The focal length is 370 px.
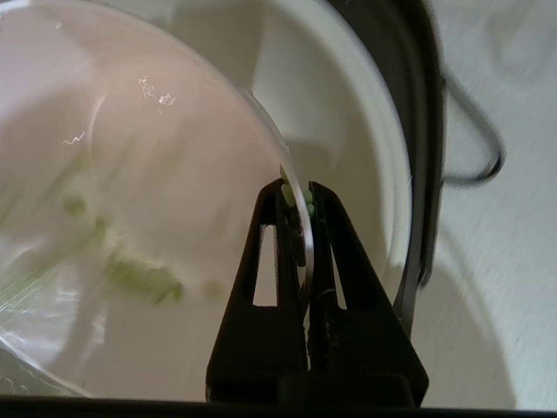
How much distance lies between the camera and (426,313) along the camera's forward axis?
326mm

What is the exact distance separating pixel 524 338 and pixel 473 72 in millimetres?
250

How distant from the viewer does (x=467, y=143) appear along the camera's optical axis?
1.180 feet

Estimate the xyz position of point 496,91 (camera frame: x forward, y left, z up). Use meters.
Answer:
(0.375, -0.213, 0.115)

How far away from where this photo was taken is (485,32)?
1.222ft

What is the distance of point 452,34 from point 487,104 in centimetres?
7.6

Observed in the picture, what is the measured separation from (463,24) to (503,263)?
0.756 ft

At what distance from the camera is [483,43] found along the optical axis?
0.38 meters

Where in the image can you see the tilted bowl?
[92,175]

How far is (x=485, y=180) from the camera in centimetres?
35.5

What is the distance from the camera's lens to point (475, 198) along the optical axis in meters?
0.35

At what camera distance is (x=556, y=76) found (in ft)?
1.27

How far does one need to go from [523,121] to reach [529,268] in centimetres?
14.2

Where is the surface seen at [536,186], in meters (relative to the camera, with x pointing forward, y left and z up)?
(0.363, -0.243, 0.022)

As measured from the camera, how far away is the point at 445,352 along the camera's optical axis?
32.2 centimetres
